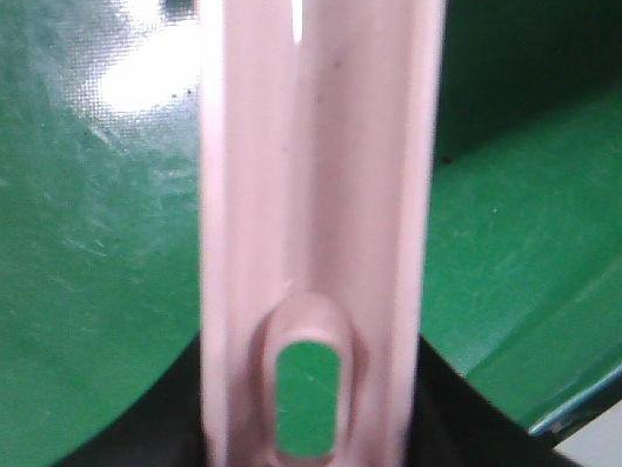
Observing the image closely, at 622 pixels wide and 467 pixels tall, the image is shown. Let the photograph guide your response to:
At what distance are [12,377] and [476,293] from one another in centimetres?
17.8

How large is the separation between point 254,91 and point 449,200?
9.3 cm

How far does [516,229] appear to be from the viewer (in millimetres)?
182

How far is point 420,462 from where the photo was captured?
70 millimetres

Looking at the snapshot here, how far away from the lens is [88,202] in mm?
183

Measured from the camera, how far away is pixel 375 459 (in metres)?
0.070

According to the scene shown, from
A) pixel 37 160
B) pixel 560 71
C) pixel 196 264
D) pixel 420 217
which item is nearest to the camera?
pixel 420 217

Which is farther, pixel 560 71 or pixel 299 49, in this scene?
pixel 560 71

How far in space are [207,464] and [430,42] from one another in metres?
0.082

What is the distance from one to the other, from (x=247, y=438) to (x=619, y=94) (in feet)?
0.450

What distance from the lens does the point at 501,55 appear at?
15.2 centimetres

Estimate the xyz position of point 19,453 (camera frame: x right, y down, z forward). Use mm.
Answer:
(-127, 95, 257)

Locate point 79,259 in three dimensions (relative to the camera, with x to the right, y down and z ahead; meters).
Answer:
(-0.078, 0.009, 0.196)

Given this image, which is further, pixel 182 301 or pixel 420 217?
pixel 182 301

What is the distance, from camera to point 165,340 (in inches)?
8.48

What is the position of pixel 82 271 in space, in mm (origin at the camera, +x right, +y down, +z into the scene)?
(-78, 13, 198)

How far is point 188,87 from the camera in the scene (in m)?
0.161

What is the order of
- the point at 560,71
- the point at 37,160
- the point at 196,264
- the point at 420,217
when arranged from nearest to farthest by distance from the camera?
the point at 420,217, the point at 560,71, the point at 37,160, the point at 196,264

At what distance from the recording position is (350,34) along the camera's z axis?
4.14 inches

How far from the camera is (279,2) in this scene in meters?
0.103

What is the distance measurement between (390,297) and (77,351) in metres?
0.163

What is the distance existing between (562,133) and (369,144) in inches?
3.22

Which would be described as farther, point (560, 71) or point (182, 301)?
point (182, 301)
